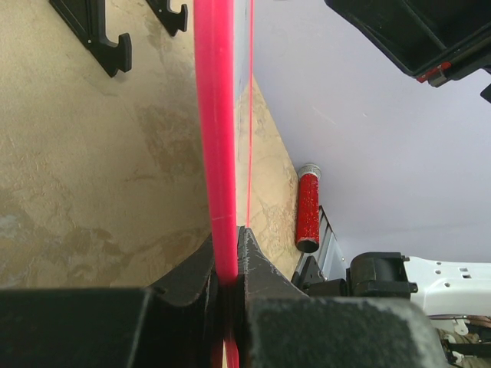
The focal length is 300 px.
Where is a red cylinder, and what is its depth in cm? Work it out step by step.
Location: (309, 208)
Edge pixels: (297, 208), (319, 209)
Apparent size = √((319 − 297)² + (209 − 208)²) = 22 px
Actual size ≈ 4.1 cm
Distance = focal length × actual size ÷ apparent size = 300 × 4.1 ÷ 22 = 55.9 cm
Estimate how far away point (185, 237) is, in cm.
28.7
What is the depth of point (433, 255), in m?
0.67
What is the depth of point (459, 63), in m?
0.18
